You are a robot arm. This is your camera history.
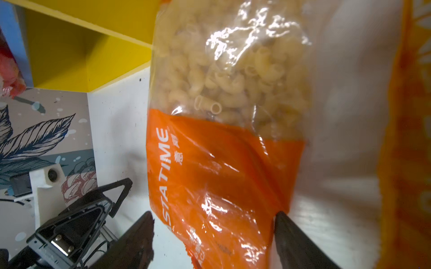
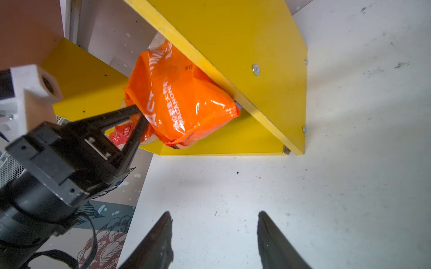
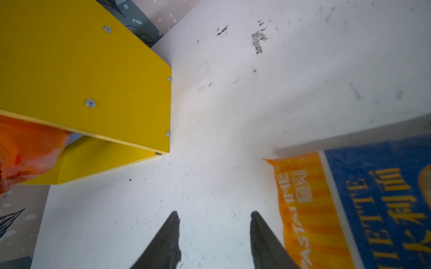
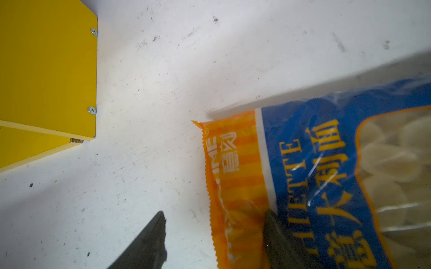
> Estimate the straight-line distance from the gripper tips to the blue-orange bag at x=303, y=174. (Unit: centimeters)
Estimated at 5.9 cm.
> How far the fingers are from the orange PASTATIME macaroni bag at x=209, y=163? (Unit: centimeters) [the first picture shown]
That's about 3.3 cm.
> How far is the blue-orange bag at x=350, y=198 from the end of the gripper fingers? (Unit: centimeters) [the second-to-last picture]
About 10.6 cm straight-line.
